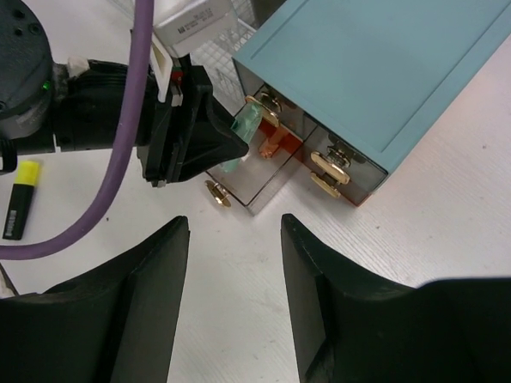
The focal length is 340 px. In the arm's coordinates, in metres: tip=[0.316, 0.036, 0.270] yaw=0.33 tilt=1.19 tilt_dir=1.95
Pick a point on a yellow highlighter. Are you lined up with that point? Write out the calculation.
Yellow highlighter: pixel (27, 173)
Spot straight below the gripper: (268, 263)
Error right in the image ≈ -0.317 m
Error up in the image ≈ 0.121 m
Image right, in the arm's axes = (cos(yaw), sin(yaw)) = (cos(0.33), sin(0.33)) = (0.946, 0.324)
Image up, in the arm's axes = (-sin(yaw), cos(yaw)) = (-0.324, 0.946)
Move = error right × image right + error up × image up = -0.317 × (0.946, 0.324) + 0.121 × (-0.324, 0.946) = (-0.339, 0.012) m
Goal = tip + move = (0.316, 0.036) + (-0.339, 0.012) = (-0.023, 0.048) m
Distance to move = √((-0.339)² + 0.012²) = 0.339 m
Lined up (within 0.02 m)? 0.339 ≥ 0.02, so no
